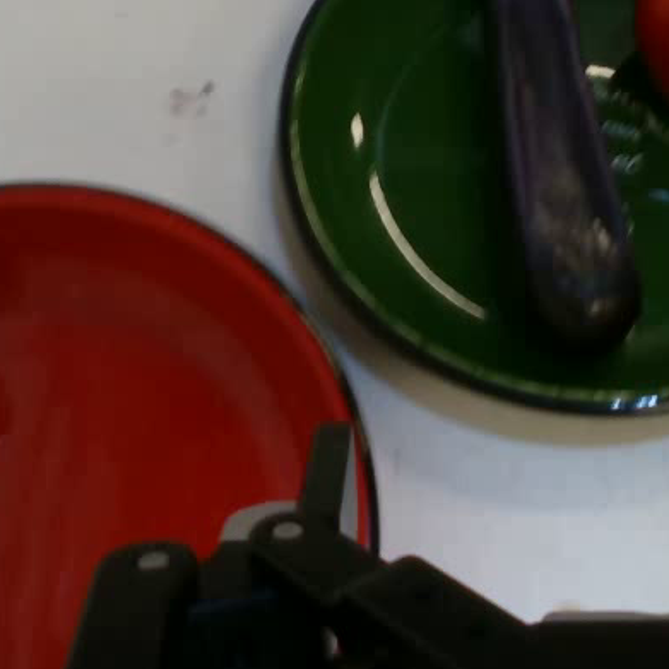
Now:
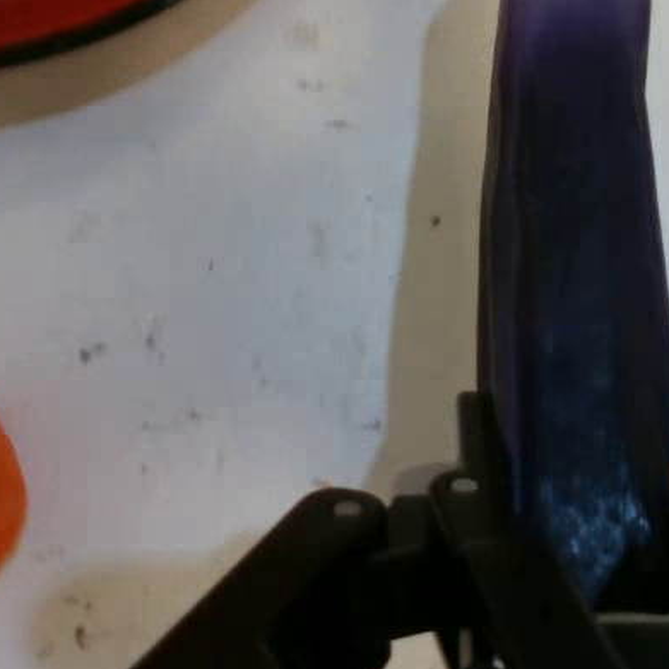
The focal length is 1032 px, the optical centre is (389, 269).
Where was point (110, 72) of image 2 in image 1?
out of view
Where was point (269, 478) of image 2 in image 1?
out of view
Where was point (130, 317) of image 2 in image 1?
out of view
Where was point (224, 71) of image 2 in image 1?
out of view
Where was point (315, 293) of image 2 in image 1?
out of view
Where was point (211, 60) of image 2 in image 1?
out of view
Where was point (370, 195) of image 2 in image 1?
out of view
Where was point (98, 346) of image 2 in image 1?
out of view
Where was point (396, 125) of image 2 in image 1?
out of view
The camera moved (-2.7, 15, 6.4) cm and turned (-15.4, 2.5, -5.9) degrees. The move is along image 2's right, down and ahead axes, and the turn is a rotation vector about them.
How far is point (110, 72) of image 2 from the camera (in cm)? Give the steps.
Match in image 1: out of view, so can't triangulate
Depth by eye ~ 27.3 cm
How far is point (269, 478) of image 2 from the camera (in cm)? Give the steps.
Match in image 1: out of view, so can't triangulate
Depth by eye ~ 25.6 cm
